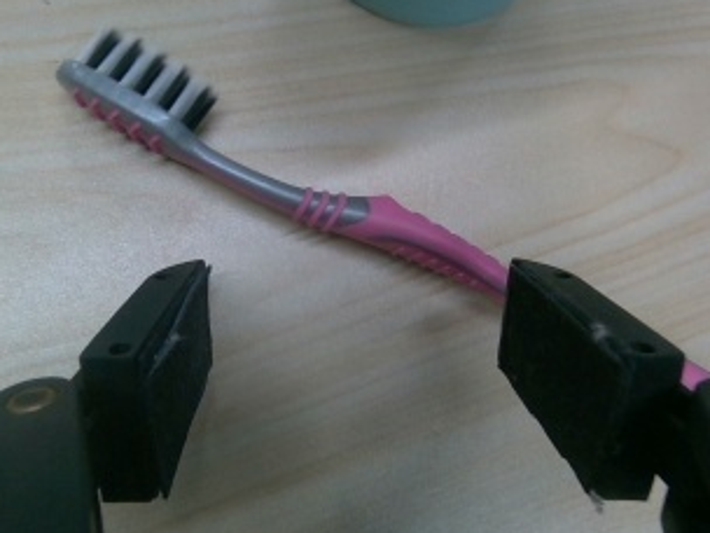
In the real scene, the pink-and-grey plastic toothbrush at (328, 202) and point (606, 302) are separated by 2.3in, point to point.
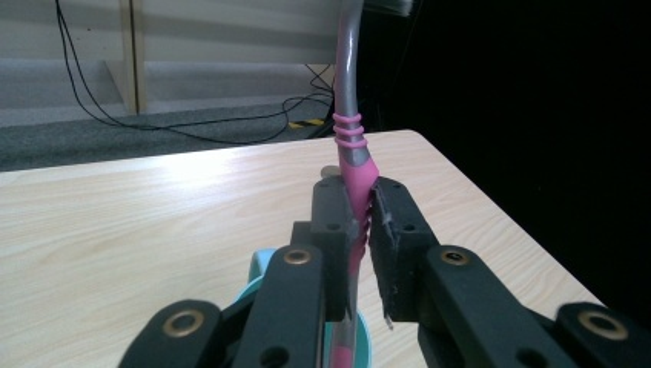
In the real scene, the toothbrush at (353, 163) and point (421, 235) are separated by 1.2in, point to point.
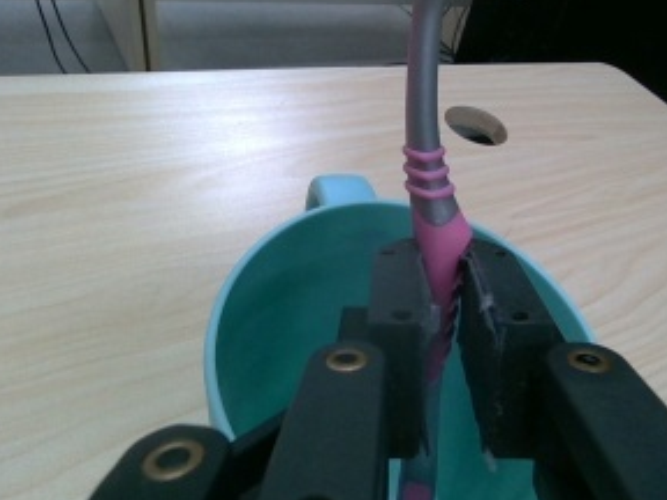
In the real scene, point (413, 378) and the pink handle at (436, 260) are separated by 1.2in, point to point.
